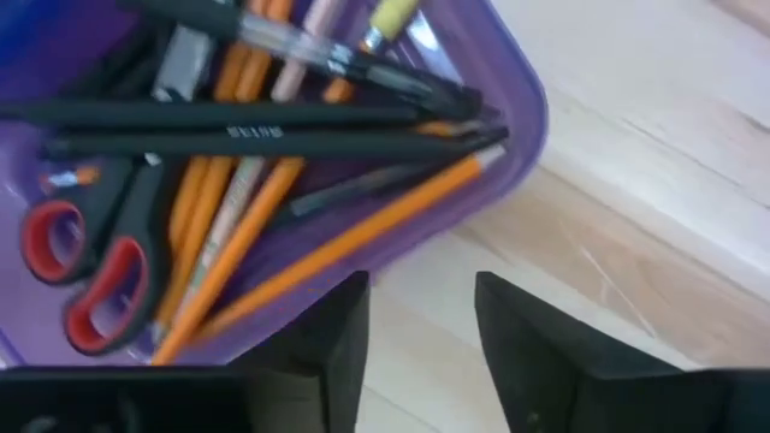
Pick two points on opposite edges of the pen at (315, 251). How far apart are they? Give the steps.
Physical span ~ 14.8 cm
Edges: (163, 342), (498, 144)
Apparent span = sqrt((498 - 163)**2 + (342 - 144)**2) = 389 px
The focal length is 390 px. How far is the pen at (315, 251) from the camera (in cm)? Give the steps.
Depth = focal length * physical span / apparent span = 390 * 14.8 / 389 = 14.8 cm
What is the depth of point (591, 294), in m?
0.160
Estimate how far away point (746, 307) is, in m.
0.153
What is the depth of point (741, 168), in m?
0.145
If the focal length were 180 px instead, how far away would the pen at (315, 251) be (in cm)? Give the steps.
Depth = focal length * physical span / apparent span = 180 * 14.8 / 389 = 6.8 cm
